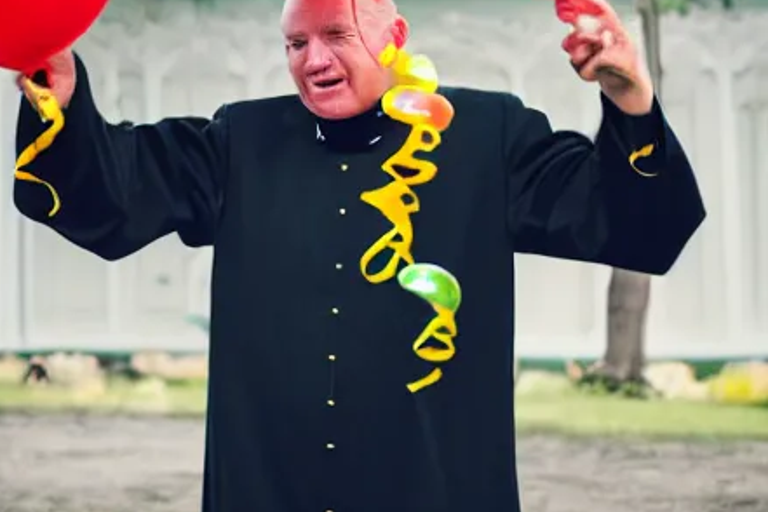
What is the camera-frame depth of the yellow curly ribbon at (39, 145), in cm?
345.5
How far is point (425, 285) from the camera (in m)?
3.544
